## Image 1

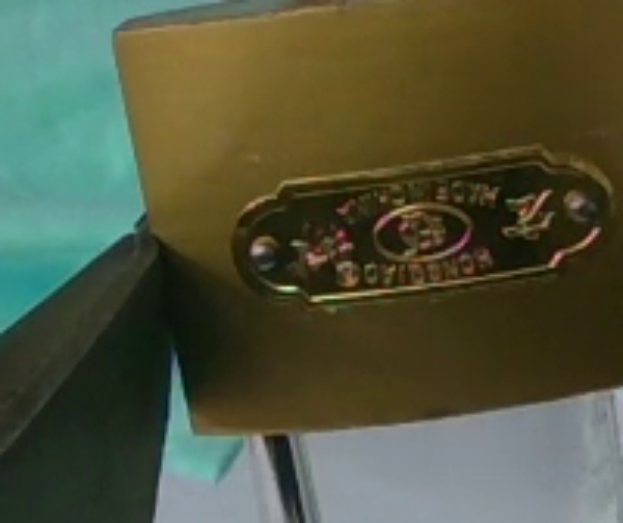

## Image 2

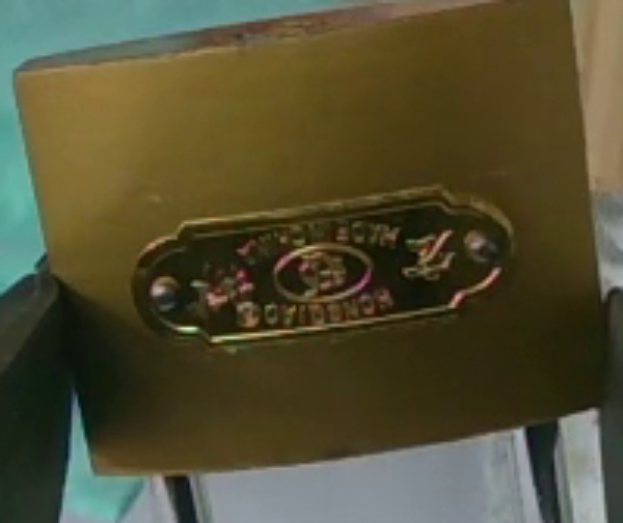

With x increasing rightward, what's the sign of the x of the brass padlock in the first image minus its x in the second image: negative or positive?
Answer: positive
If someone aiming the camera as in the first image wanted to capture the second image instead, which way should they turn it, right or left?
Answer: right
